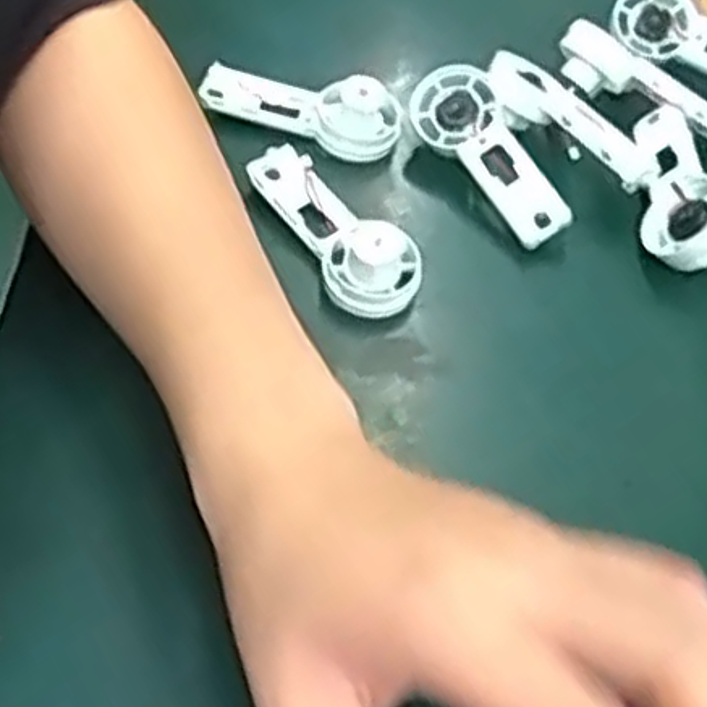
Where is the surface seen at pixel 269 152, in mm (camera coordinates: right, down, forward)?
(-38, -90, 471)

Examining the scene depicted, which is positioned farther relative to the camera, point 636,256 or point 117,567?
point 636,256

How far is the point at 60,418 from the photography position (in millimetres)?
396

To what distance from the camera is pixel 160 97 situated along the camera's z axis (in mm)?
396

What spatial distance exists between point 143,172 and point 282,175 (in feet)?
0.363

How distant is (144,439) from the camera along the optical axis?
392mm

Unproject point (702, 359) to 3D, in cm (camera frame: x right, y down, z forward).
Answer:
(14.6, 0.2, 45.3)

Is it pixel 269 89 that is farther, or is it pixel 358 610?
pixel 269 89

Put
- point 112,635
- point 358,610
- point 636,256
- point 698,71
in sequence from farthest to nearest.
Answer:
1. point 698,71
2. point 636,256
3. point 112,635
4. point 358,610

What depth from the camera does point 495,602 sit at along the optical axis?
254 millimetres

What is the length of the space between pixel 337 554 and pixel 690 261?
0.826ft

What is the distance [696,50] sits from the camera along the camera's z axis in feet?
1.762

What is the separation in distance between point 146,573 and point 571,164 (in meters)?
0.261

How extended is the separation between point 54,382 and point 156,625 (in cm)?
10.5

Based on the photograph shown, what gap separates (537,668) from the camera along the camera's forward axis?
24.3 centimetres

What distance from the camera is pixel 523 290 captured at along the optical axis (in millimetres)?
469

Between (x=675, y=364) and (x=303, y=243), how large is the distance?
0.164 meters

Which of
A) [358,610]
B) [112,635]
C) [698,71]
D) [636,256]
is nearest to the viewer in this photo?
[358,610]

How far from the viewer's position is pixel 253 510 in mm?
294

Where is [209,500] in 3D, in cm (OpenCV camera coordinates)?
(-4.2, 4.2, 31.0)

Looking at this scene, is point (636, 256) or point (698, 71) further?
point (698, 71)

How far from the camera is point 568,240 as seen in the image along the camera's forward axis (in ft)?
1.543

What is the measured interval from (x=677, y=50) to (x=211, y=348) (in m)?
0.335
